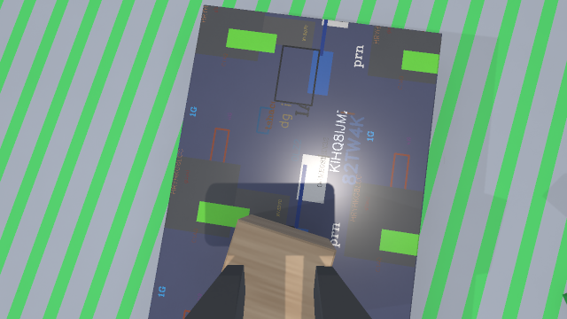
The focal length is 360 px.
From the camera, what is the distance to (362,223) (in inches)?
7.78

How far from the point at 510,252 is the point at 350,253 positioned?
109 millimetres

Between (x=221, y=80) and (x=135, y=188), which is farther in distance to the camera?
(x=135, y=188)

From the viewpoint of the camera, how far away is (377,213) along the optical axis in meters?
0.198

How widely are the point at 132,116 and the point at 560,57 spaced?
28.4 cm

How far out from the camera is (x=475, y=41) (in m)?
0.240

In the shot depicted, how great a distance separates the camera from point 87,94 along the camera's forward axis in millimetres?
249

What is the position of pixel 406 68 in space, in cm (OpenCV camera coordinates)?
(6.9, -5.1, 20.5)

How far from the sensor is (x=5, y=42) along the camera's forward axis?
25.5cm

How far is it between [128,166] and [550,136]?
0.900ft

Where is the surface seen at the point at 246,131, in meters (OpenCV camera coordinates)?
(-0.021, -0.016, 0.206)

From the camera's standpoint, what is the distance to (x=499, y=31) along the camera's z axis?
9.45 inches

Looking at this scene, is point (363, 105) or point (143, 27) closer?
point (363, 105)

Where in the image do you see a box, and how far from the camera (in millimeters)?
(302,151), 203 millimeters

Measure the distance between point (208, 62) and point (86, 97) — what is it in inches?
3.92

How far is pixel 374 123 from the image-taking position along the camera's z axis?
20.3cm

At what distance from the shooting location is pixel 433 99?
20.3 centimetres

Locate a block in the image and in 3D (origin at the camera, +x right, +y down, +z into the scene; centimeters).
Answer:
[277, 268], at (-0.2, 4.6, 15.4)
